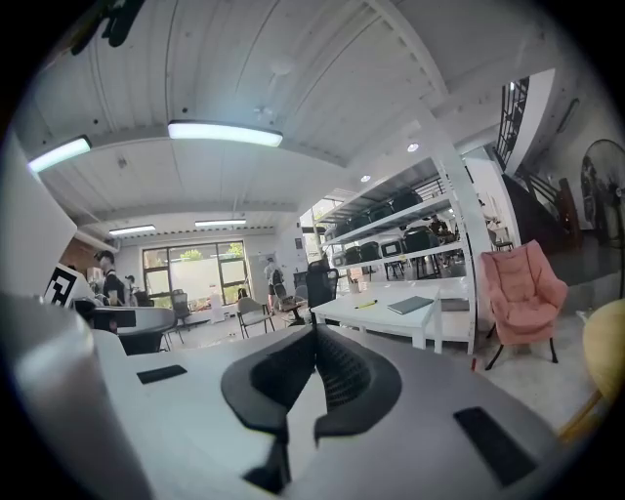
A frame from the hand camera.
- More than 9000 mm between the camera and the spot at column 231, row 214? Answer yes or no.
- No
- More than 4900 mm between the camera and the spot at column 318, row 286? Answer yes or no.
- No
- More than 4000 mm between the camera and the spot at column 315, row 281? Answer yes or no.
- No
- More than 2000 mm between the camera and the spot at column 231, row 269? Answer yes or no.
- Yes
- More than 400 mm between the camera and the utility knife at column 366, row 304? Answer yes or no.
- Yes
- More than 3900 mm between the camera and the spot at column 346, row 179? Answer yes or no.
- No
